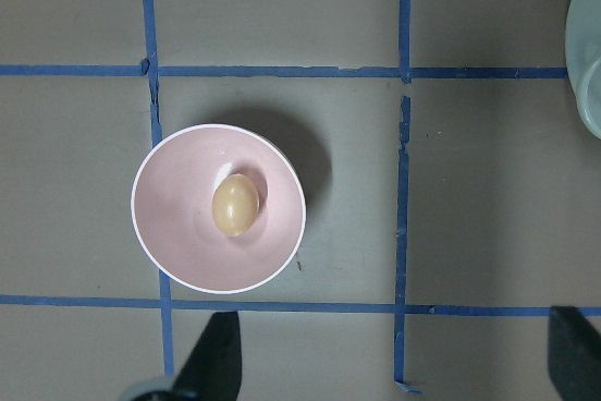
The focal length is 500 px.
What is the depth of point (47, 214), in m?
0.507
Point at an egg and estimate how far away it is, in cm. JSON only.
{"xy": [235, 204], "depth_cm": 45.8}
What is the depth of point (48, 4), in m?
0.472
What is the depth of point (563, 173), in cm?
48.3
